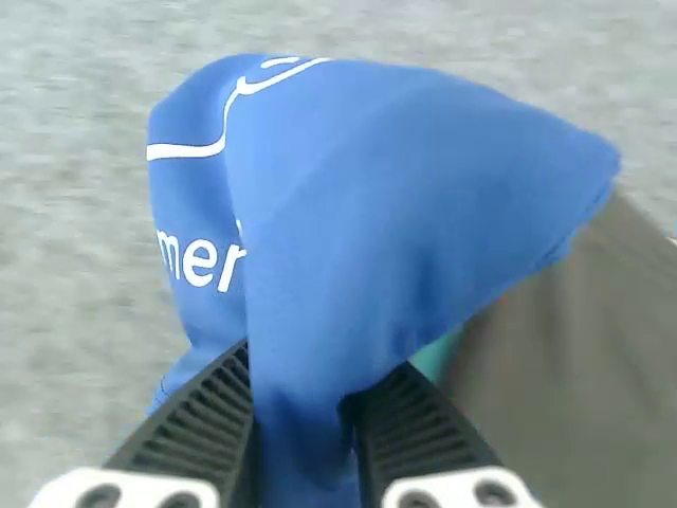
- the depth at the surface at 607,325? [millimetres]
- It's 271 mm away.
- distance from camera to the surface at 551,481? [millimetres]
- Depth: 244 mm.
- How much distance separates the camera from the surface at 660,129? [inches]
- It's 13.3 in away.
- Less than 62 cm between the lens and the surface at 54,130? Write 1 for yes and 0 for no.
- 1
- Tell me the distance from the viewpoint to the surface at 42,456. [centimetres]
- About 21.7 cm from the camera.
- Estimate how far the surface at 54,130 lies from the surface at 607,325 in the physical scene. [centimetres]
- It's about 32.2 cm.
